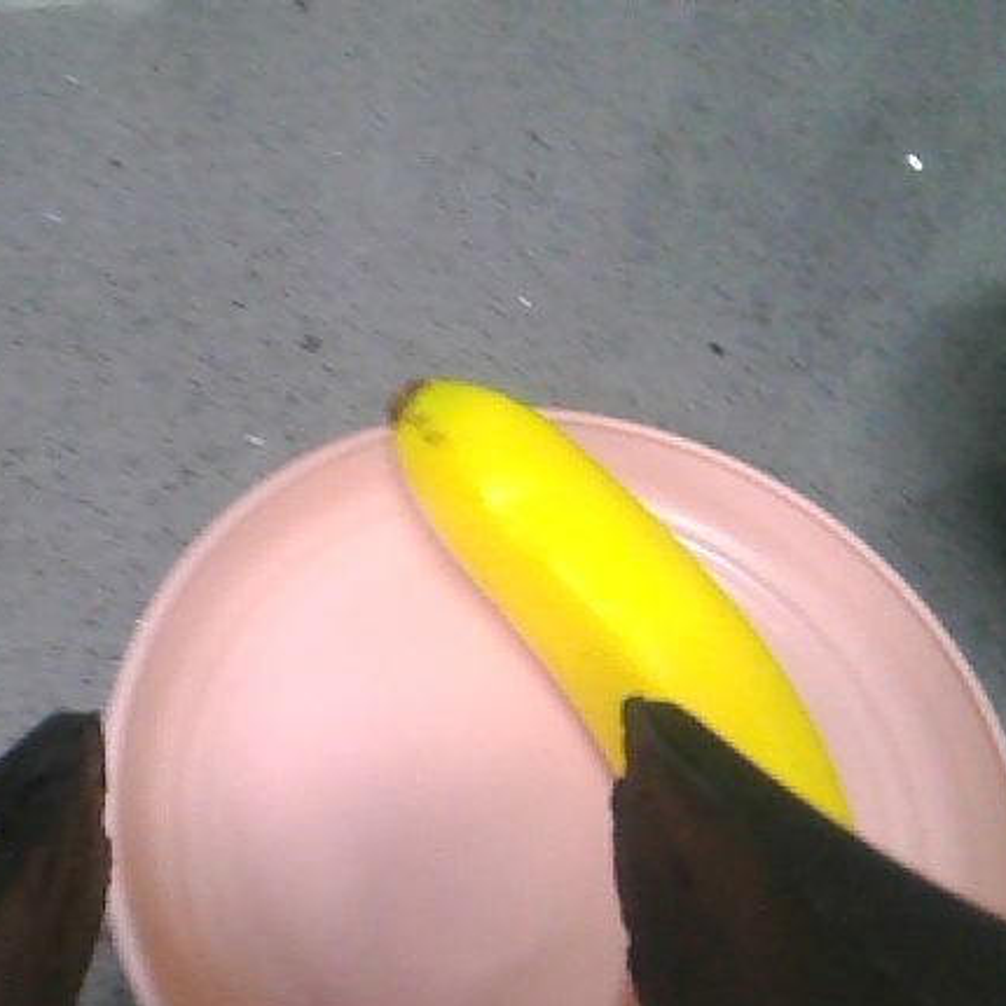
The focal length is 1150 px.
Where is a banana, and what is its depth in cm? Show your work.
Pixel: (602, 590)
Opposite edges: (546, 666), (693, 557)
Apparent size = √((693 − 546)² + (666 − 557)²) = 183 px
Physical size ≈ 4.1 cm
Distance from the camera = focal length × physical size ÷ apparent size = 1150 × 4.1 ÷ 183 = 25.8 cm
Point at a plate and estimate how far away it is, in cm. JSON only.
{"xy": [368, 913], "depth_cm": 25.1}
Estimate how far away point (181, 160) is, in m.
0.400
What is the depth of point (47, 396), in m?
0.331
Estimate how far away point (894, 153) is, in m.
0.451
